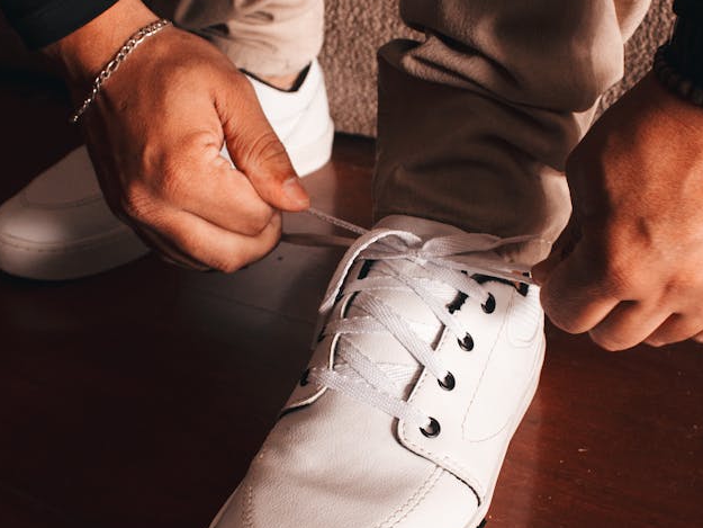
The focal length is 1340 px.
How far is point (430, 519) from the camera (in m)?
0.575
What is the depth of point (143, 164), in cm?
61.8
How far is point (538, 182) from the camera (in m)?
0.637
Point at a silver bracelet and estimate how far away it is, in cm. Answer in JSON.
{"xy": [117, 61], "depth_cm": 62.7}
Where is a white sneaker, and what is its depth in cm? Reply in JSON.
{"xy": [377, 453], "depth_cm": 58.5}
